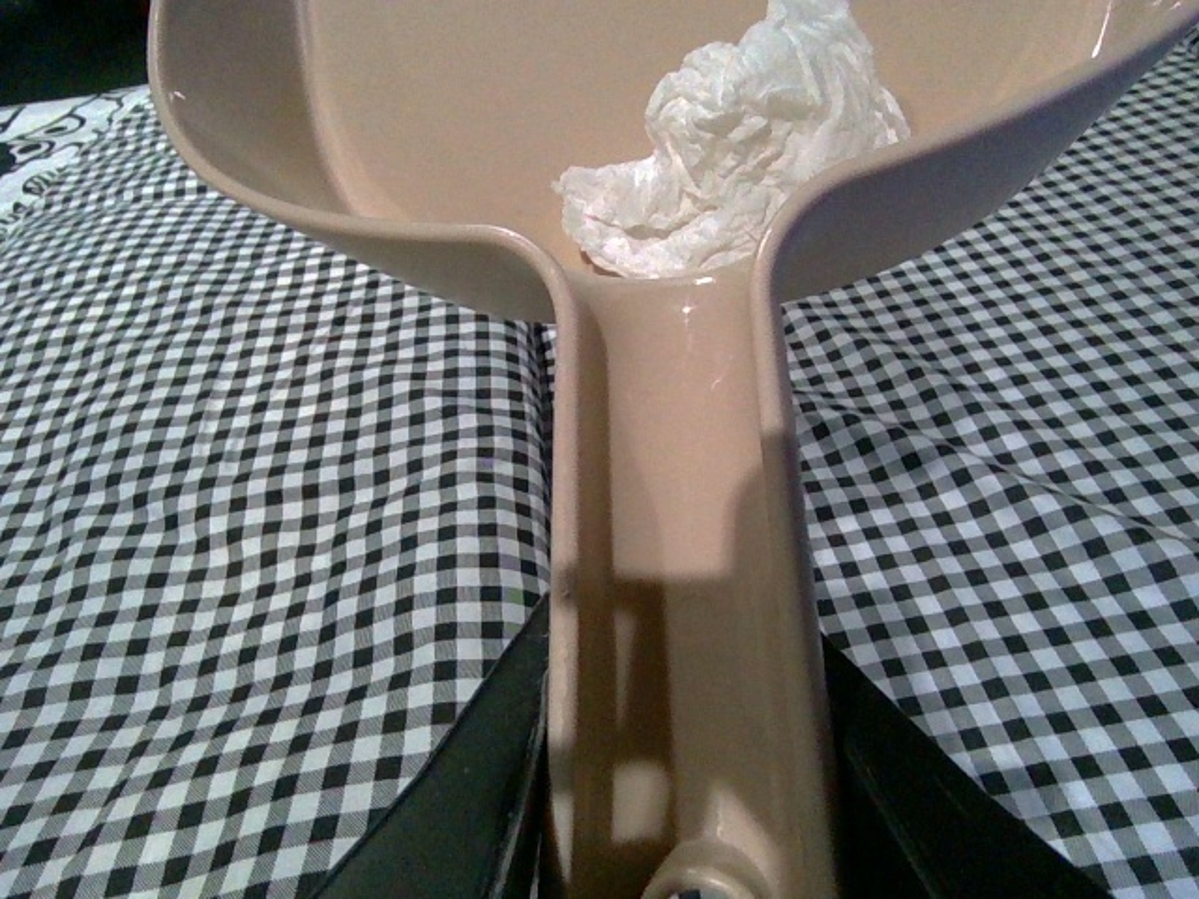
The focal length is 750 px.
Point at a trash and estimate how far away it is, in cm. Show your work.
Pixel: (742, 141)
Endpoints: (586, 255), (868, 42)
Apparent size = √((868 − 586)² + (255 − 42)²) = 353 px
Physical size ≈ 7.7 cm
Distance = focal length × physical size / apparent size = 750 × 7.7 / 353 = 16.4 cm
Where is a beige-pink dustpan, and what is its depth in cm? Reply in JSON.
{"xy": [413, 111], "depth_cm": 20.3}
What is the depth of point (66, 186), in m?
0.838
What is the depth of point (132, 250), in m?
0.675
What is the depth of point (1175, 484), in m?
0.423
